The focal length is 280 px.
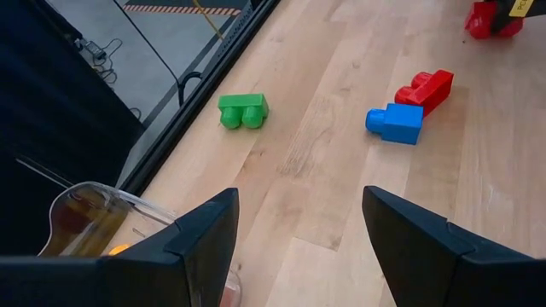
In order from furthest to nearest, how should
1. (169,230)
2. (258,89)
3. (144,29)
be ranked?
(144,29) → (258,89) → (169,230)

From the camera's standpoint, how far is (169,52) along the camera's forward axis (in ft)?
7.42

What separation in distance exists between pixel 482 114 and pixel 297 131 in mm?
220

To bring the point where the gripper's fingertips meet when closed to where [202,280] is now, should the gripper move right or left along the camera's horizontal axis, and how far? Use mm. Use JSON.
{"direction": "left", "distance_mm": 29}

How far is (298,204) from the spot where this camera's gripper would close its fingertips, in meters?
0.20

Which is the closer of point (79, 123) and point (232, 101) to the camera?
point (232, 101)

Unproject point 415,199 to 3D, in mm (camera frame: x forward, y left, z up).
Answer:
(284, -144, -44)

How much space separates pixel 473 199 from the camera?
0.27 meters

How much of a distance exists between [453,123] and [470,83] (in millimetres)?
73

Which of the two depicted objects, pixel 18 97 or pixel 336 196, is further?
pixel 18 97

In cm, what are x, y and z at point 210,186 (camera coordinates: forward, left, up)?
(34.8, 8.2, -3.8)

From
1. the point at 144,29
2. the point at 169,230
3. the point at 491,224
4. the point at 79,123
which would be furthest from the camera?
the point at 144,29

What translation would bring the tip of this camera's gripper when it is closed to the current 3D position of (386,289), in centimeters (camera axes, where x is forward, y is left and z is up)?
(13.5, -8.9, -9.9)

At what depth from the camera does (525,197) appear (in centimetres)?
26.2

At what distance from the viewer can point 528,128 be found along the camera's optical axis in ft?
0.98

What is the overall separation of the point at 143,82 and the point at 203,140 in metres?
2.00

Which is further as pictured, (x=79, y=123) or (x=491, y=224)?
(x=79, y=123)

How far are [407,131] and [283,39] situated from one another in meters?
0.29

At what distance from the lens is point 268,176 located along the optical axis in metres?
0.34

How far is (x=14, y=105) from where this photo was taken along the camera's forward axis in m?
1.04

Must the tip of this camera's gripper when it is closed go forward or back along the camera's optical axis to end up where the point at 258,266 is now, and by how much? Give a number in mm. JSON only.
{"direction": "forward", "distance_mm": 171}

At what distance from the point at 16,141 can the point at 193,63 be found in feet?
4.21

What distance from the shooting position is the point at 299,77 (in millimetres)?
425

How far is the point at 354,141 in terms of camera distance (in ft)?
1.11

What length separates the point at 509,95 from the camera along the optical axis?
32.8 centimetres

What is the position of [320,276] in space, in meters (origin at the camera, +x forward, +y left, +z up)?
(0.262, -0.043, -0.115)

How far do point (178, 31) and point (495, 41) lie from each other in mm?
2539
